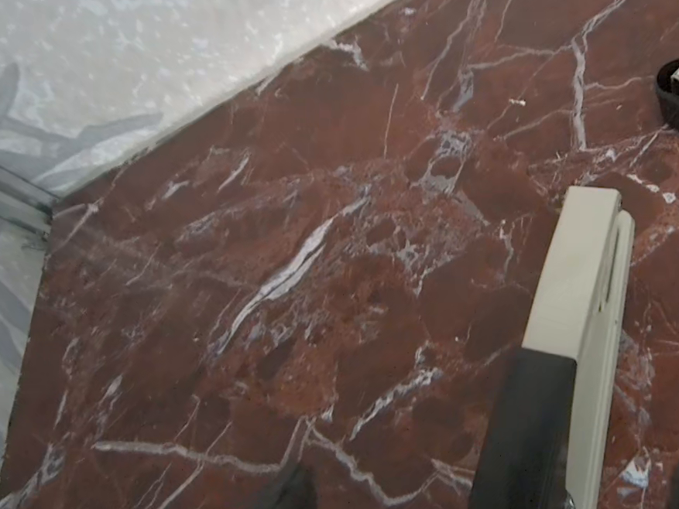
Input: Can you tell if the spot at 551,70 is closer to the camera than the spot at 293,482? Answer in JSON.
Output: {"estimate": false}
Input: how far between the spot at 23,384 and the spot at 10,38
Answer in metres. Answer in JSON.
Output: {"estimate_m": 0.239}
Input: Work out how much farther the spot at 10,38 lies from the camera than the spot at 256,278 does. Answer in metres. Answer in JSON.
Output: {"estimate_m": 0.097}
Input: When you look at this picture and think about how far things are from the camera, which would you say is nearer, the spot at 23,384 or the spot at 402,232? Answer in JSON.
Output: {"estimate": "spot at 402,232"}
